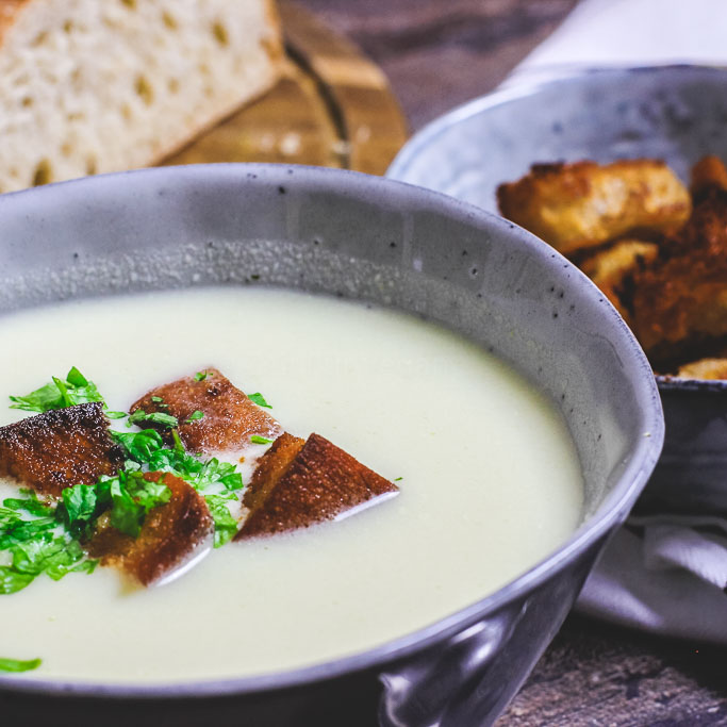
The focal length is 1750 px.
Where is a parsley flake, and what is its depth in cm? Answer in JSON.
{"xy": [59, 394], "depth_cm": 33.4}
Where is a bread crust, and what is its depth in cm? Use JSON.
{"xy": [306, 486], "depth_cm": 29.3}
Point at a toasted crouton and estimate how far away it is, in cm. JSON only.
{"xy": [596, 200], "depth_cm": 40.0}
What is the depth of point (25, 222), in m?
0.350
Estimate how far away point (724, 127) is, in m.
0.477
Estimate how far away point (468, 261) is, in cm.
33.8
